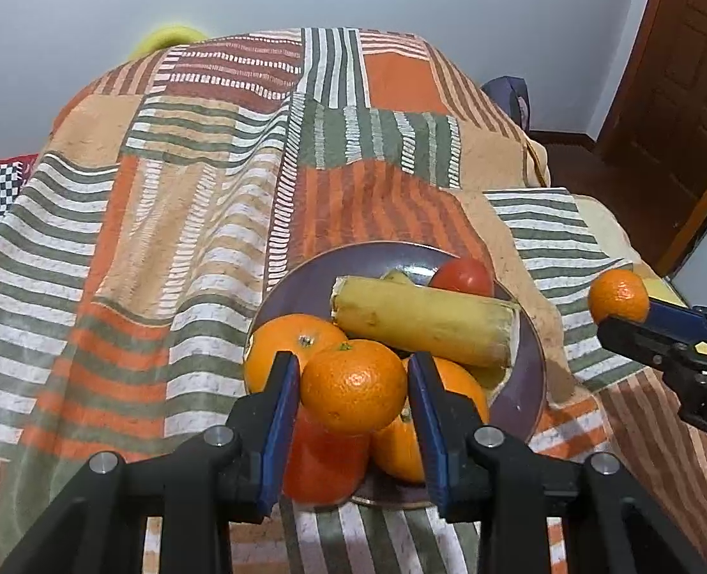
Operator: What depth would a depth sensor at the camera report for the spot at pixel 487,0 (centimetres)?
Robot: 114.9 cm.
Operator: How far does the spot at pixel 75,237 sit from the spot at pixel 487,0 (centimetres)?
Robot: 156.1 cm.
Operator: Checking: how far is the spot at pixel 603,396 from my camera right now (centimetres)?
Robot: 24.4 cm.
Operator: Which would the camera see as farther away: the spot at pixel 339,302 or the spot at pixel 689,169?
Robot: The spot at pixel 689,169.
